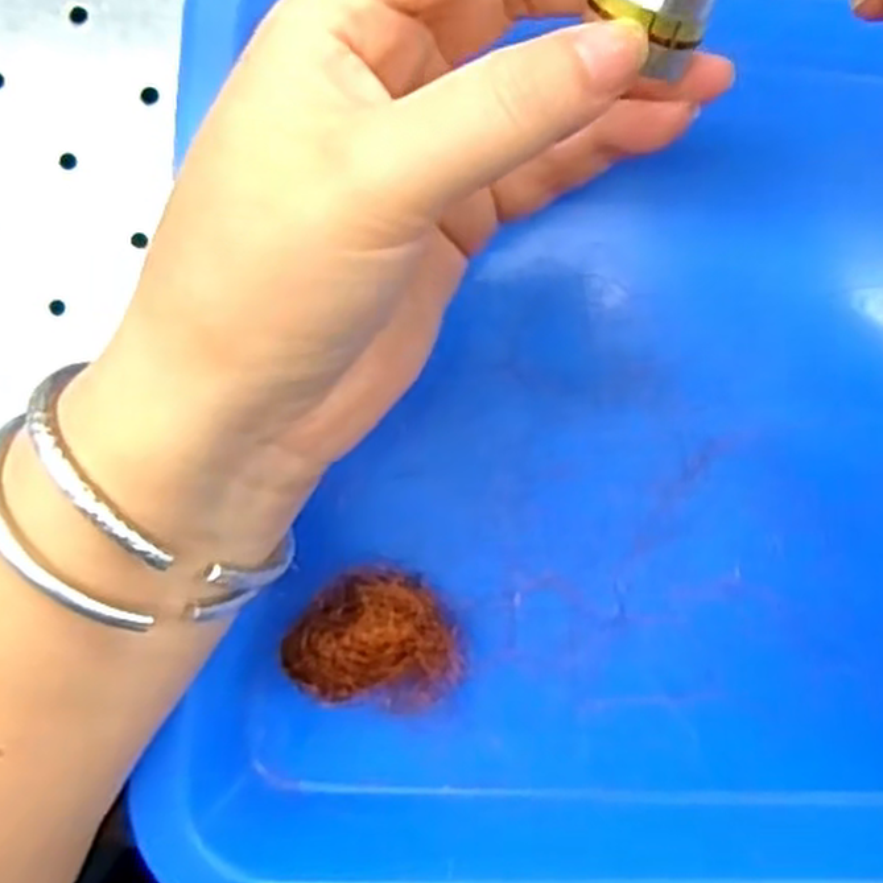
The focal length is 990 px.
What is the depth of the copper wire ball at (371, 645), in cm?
26.2
